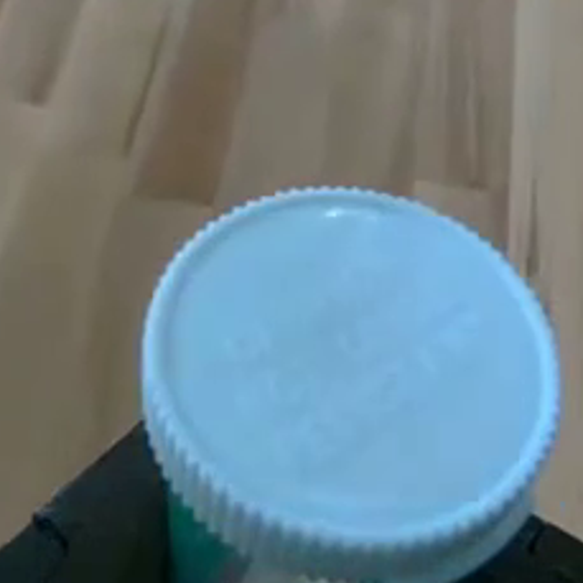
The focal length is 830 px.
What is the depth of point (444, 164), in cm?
38.8
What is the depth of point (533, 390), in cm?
6.2
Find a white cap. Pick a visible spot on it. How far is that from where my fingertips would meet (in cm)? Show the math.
Where the fingertips would meet: pixel (275, 459), depth ≈ 11.0 cm
White cap: pixel (355, 383), depth ≈ 6.1 cm
Forward = object depth - fingertip depth = 6.1 - 11.0 = -4.9 cm
Right of the fingertips ≈ 0.1 cm
Down from the fingertips ≈ -1.4 cm
Straight-line distance = √(forward² + right² + down²) = √((-4.9)² + 0.1² + (-1.4)²) = 5.1 cm
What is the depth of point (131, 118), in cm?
40.4
